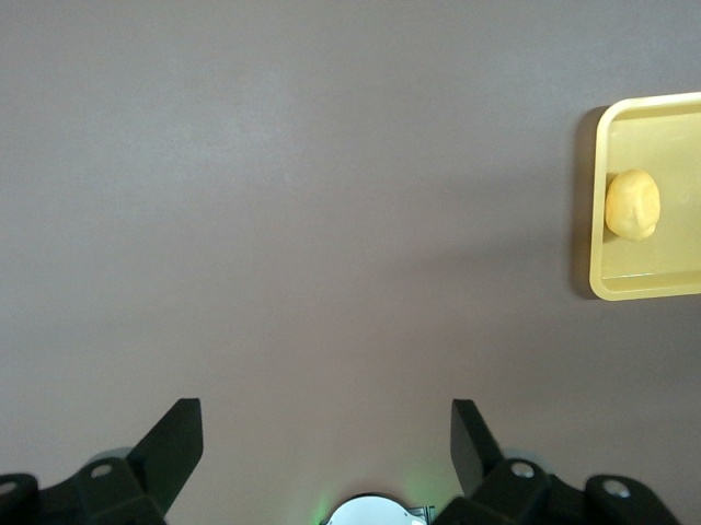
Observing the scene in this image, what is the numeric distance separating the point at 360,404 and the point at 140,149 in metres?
0.478

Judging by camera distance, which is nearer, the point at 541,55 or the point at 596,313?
the point at 541,55

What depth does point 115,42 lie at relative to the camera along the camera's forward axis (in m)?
0.531

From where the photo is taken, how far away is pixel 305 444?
2.189ft

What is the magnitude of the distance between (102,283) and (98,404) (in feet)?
0.659

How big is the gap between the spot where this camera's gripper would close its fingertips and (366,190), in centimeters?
43.9

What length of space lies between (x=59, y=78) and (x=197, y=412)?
59.0 cm

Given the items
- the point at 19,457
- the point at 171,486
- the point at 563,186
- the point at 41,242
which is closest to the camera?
the point at 171,486

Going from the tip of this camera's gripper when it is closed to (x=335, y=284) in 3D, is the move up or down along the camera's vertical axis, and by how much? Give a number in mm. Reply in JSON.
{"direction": "up", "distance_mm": 37}

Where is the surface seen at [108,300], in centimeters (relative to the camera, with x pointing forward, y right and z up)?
(61.8, -35.9, -4.9)

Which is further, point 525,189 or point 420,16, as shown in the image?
point 525,189

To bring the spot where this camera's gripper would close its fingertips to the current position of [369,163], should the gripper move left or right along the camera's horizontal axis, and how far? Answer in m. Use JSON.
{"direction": "right", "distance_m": 0.031}

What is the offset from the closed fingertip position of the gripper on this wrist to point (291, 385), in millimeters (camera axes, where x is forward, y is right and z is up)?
(478, -84, -117)

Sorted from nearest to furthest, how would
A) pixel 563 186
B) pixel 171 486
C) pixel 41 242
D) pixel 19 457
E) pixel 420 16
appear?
pixel 171 486
pixel 420 16
pixel 563 186
pixel 41 242
pixel 19 457

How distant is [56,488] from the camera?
0.106m

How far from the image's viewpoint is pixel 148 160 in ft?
1.857

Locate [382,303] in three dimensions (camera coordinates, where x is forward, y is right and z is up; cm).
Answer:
(60.7, 4.1, -5.2)

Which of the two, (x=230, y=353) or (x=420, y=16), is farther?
(x=230, y=353)

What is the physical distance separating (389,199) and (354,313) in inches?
6.66

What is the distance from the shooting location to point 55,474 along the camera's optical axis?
2.282 feet

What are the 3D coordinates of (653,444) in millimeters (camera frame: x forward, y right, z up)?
(649, 462, -274)

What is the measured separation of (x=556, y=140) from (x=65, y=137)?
25.56 inches

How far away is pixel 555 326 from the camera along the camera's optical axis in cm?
60.8

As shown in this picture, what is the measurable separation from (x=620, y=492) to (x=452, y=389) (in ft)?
1.863

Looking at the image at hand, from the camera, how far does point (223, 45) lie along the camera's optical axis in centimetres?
52.9

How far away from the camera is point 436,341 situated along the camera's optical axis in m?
0.619

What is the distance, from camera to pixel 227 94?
544 millimetres
